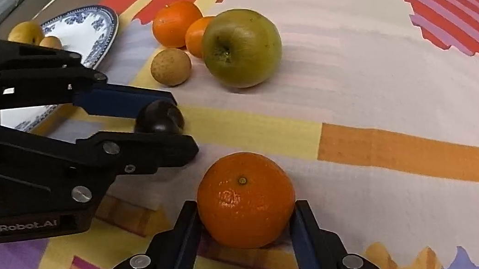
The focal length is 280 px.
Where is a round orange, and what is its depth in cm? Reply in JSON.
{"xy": [245, 194], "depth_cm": 9.7}
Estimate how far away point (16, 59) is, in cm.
10.9
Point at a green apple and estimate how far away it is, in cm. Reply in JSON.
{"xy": [242, 44], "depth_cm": 15.1}
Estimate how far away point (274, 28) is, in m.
0.160
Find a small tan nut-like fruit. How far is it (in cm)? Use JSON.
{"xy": [170, 65], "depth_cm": 17.6}
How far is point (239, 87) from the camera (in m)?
0.173
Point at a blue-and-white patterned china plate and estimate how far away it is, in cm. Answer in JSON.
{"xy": [86, 30], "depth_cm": 26.0}
